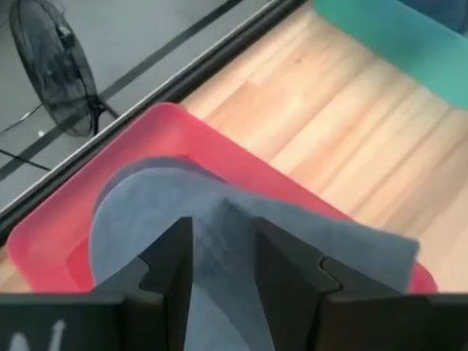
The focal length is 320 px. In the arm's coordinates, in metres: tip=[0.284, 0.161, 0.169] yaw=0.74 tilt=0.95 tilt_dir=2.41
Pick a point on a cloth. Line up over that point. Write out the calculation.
Cloth: at (362, 248)
Going straight down, the gripper lands at: (234, 293)
Gap right in the picture ~ 0.072 m
Gap up in the picture ~ 0.020 m
Picture right, in the arm's axes = (cos(yaw), sin(yaw)) = (cos(0.74), sin(0.74)) = (0.738, 0.674)
Picture up, in the arm's axes = (-sin(yaw), cos(yaw)) = (-0.674, 0.738)
Move = gap right * picture right + gap up * picture up = 0.072 * (0.738, 0.674) + 0.020 * (-0.674, 0.738) = (0.040, 0.063) m
New position = tip + move = (0.284, 0.161) + (0.040, 0.063) = (0.324, 0.224) m
Distance to move = sqrt(0.040**2 + 0.063**2) = 0.075 m
Already lined up (within 0.02 m)? 0.075 >= 0.02, so no
